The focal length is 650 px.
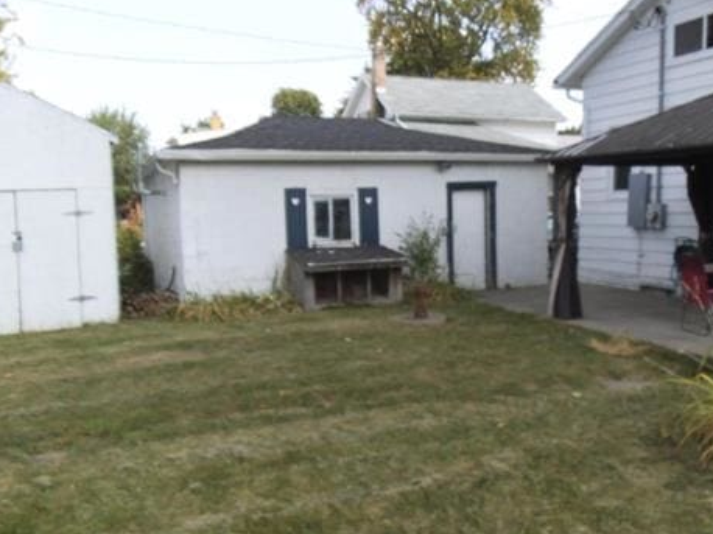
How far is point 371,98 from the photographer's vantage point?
22.7m

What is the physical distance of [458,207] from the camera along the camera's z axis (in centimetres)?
1145

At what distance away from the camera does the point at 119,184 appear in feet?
78.8

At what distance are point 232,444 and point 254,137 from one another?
7230mm

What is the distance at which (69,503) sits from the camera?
351cm

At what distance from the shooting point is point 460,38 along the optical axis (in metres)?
35.7

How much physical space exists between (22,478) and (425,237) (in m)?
7.98

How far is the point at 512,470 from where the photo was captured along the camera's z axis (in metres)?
3.83

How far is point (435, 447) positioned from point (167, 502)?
1.69m

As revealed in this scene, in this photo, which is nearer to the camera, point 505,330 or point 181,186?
point 505,330

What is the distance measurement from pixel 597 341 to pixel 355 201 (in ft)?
16.0

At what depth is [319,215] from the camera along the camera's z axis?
1061cm

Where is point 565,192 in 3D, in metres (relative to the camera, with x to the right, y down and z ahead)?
(2.71, -0.97, 8.45)

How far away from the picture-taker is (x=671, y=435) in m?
4.33

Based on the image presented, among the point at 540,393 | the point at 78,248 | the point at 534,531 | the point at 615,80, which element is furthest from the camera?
the point at 615,80

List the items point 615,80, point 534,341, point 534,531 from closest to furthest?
point 534,531, point 534,341, point 615,80

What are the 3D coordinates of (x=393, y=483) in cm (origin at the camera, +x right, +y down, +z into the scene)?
(21, 122, 370)

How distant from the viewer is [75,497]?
141 inches

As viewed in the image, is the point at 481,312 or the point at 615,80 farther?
the point at 615,80

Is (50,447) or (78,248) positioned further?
(78,248)

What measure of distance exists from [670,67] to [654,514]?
341 inches

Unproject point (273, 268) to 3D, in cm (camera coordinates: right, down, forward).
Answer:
(-131, 2, 1033)

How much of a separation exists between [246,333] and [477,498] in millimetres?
5185
